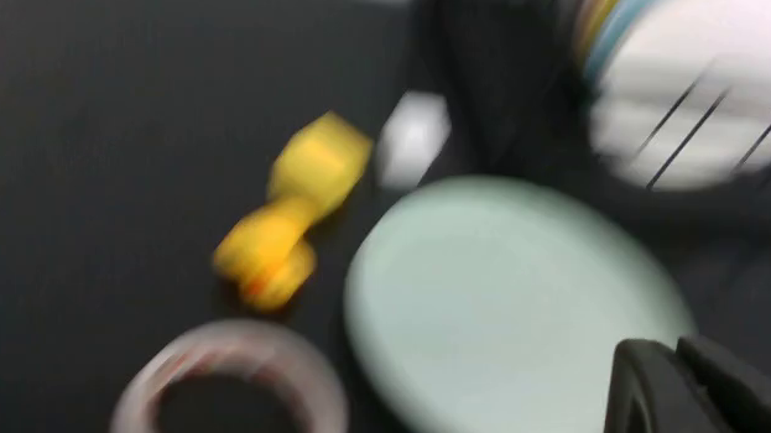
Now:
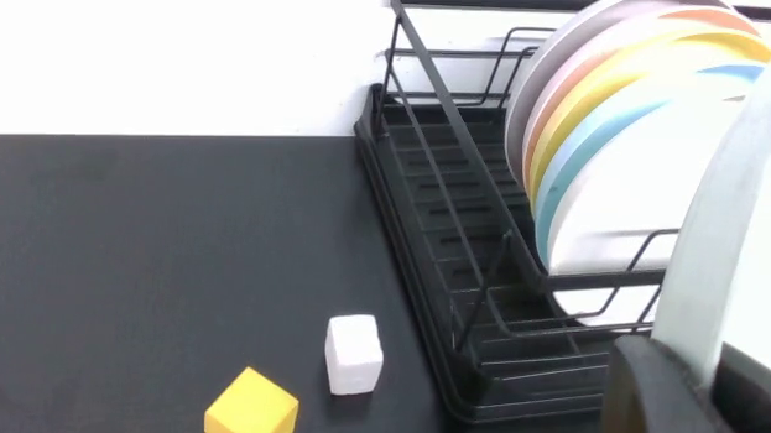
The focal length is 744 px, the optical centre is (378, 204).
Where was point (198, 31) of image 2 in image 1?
out of view
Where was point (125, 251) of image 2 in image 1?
[221, 48]
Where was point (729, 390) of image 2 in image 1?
on the gripper
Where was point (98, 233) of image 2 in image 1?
[198, 28]
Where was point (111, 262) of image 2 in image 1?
[208, 54]
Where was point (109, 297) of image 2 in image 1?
[204, 80]
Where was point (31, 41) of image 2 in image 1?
out of view
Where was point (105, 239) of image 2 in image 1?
[204, 34]
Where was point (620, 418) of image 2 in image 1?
on the gripper
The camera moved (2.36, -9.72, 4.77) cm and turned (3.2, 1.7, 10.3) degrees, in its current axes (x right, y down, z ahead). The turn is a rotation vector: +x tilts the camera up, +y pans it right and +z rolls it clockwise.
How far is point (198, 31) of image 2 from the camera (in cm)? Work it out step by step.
Match in image 1: out of view, so can't triangulate
Estimated depth ≈ 57.2 cm
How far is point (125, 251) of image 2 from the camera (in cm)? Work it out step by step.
Match in image 1: (221, 48)
Lens distortion: small
Without the rotation = (221, 48) rotated by (-3.2, -1.7, -10.3) degrees = (178, 122)
Shift in y = 122 − 251 = -129 px
Pixels from centre = 122 − 204 = -82 px
Depth = (focal length × move down − pixels from centre × move ahead) / shift = (744 × (-9.72) − (-82) × 4.77) / (-129) = (-7231.68 − (-391.14)) / (-129) = -6840.54 / (-129) = 53.0 cm
